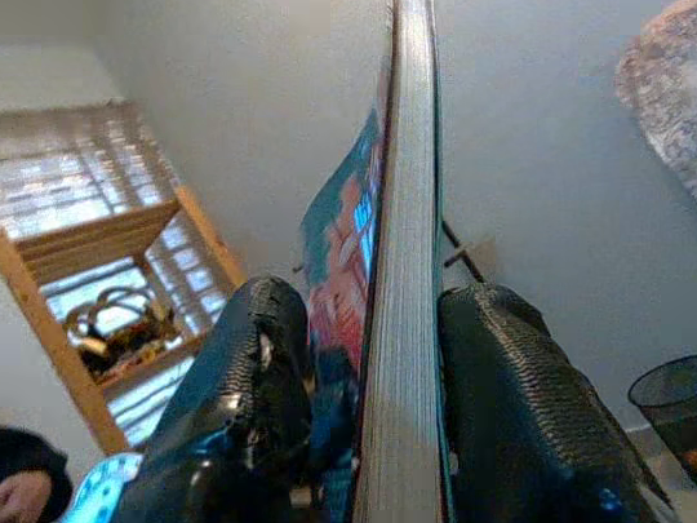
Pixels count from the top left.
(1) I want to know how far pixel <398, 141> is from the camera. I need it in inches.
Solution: 4.3 inches
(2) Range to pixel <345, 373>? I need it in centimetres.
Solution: 9.0 centimetres
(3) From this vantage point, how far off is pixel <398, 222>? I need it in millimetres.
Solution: 95 millimetres
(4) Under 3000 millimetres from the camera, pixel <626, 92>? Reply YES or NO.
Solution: YES
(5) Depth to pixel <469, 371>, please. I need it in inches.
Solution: 3.0 inches
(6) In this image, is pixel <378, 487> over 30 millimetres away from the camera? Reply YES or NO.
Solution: YES
